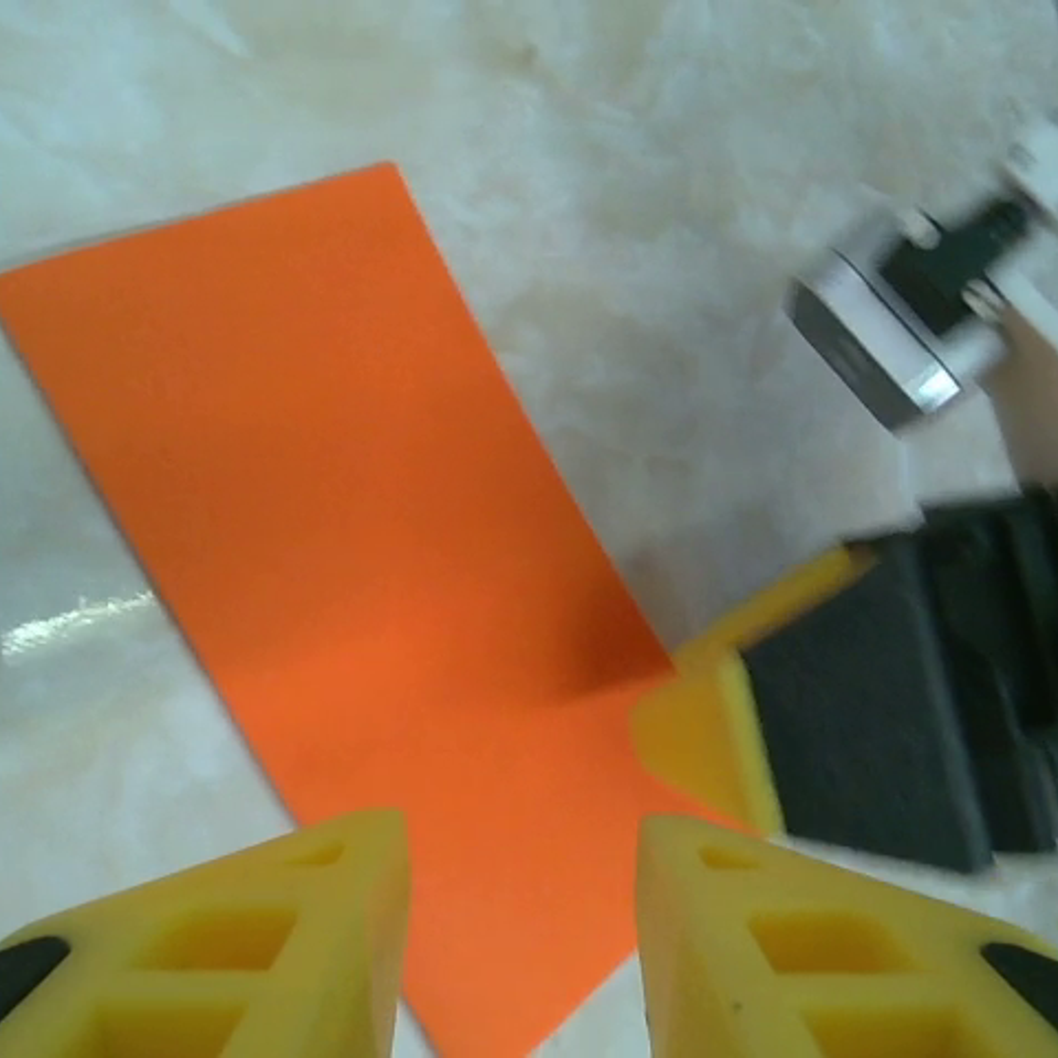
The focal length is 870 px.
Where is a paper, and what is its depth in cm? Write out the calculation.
Position in the image: (333, 510)
Edge pixels: (184, 223), (619, 965)
Size in pixels = sqrt((619 - 184)**2 + (965 - 223)**2) = 860 px
Real size ~ 20.1 cm
Distance from the camera = focal length * real size / size in pixels = 870 * 20.1 / 860 = 20.3 cm
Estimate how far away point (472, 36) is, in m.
0.225
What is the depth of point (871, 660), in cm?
14.6
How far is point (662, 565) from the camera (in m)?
0.243
